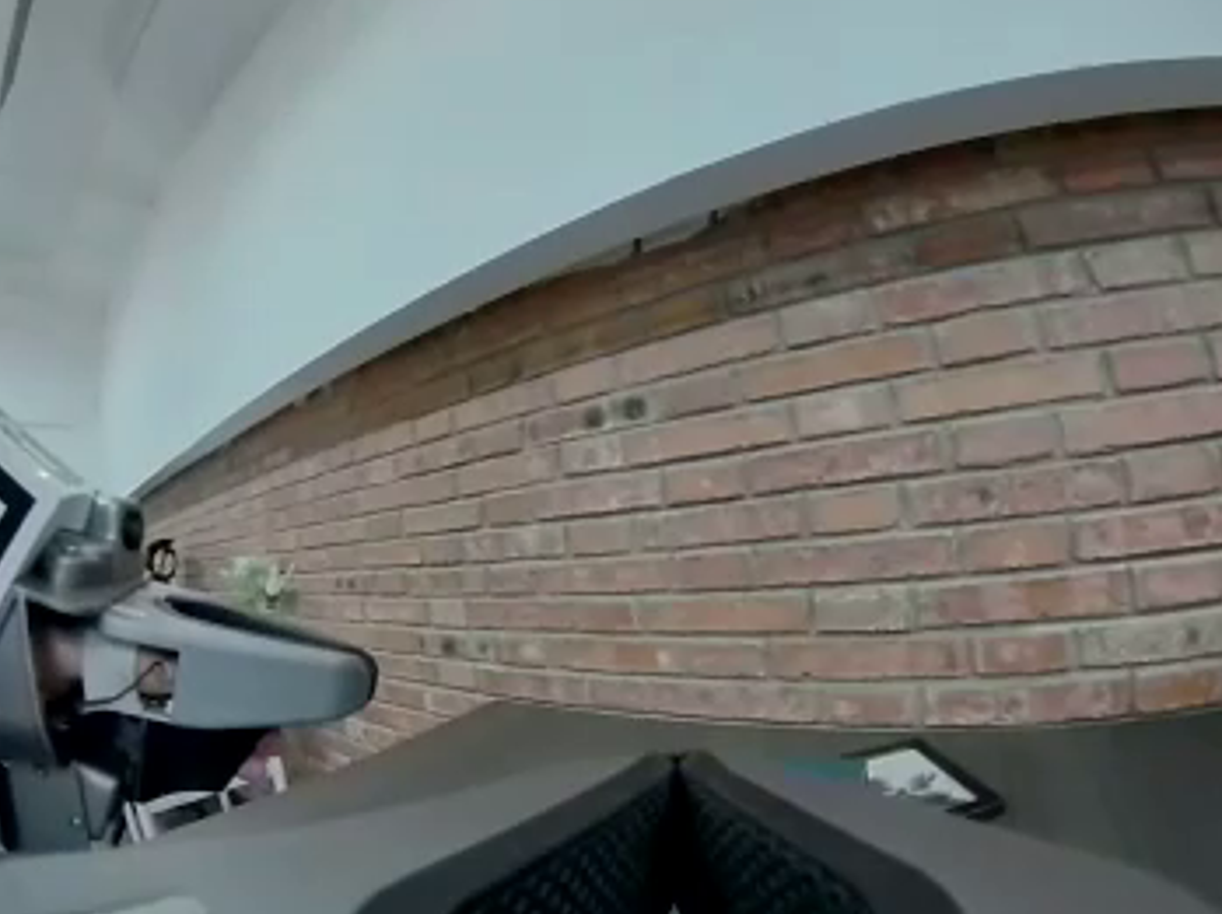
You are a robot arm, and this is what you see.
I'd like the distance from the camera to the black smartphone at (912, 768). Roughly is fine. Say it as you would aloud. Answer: forty-five centimetres
